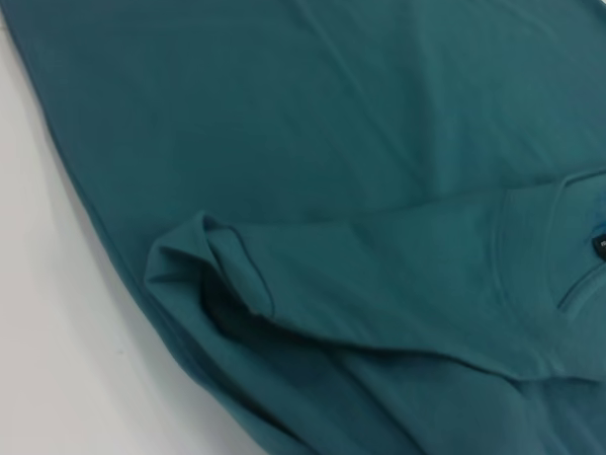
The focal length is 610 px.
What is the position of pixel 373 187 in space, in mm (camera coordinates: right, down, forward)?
(36, -20, 315)

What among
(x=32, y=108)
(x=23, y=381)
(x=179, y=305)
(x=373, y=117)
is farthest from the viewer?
(x=373, y=117)

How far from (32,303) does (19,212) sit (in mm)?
42

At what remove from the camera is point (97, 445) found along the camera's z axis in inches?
7.83

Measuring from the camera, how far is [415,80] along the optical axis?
386 millimetres

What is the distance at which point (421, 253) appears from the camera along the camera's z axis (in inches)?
11.73

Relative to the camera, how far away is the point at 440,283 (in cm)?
29.3

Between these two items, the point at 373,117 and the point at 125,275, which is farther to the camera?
the point at 373,117

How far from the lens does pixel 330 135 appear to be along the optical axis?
0.329 meters

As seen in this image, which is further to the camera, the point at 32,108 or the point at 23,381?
the point at 32,108

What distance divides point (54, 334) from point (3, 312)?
1.9 cm

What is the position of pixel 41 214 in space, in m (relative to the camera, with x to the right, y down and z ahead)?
(-0.103, -0.005, 0.245)

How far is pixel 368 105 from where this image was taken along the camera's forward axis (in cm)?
35.5

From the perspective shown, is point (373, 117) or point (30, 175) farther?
point (373, 117)

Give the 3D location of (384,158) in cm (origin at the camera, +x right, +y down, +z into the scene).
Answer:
(4.4, -3.7, 33.1)

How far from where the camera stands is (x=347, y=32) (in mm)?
395

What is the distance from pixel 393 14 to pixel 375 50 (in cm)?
5.1

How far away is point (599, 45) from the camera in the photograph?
50.5 cm

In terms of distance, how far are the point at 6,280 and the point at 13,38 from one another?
0.139 m

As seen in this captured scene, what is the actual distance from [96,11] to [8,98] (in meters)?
0.081

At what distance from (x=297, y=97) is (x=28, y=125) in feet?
0.454

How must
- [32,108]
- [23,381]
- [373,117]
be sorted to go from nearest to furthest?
[23,381] < [32,108] < [373,117]

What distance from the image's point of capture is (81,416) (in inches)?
7.97
